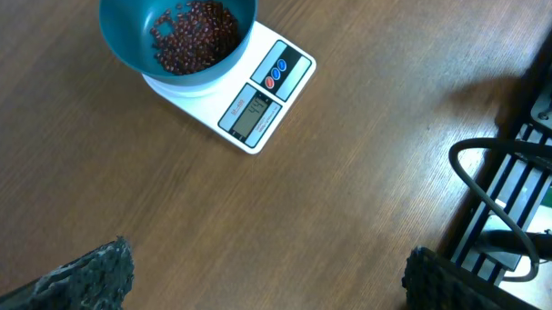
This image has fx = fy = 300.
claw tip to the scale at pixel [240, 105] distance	0.30 m.
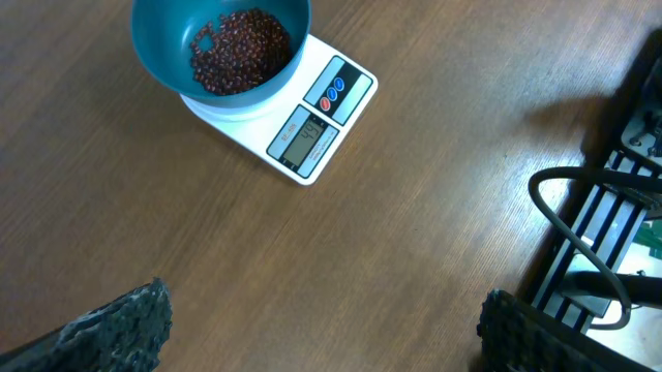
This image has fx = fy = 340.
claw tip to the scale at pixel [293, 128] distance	0.30 m.
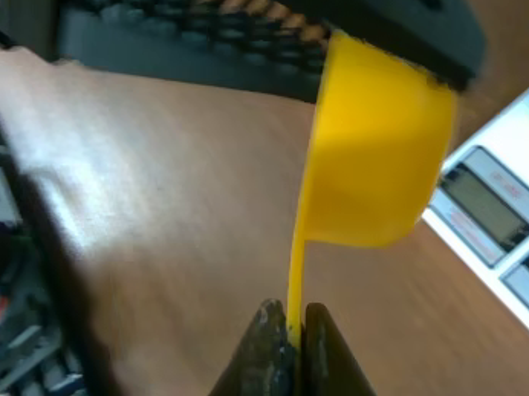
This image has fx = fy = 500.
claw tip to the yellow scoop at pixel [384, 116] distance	0.04 m.
